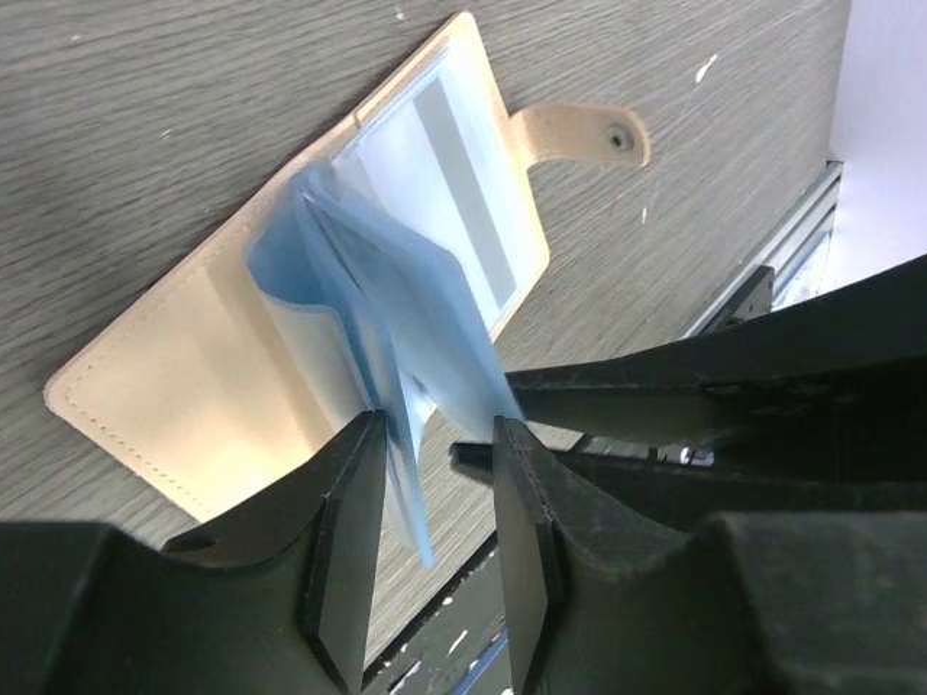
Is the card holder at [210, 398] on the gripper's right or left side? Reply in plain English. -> The side of the gripper that the card holder at [210, 398] is on is the left.
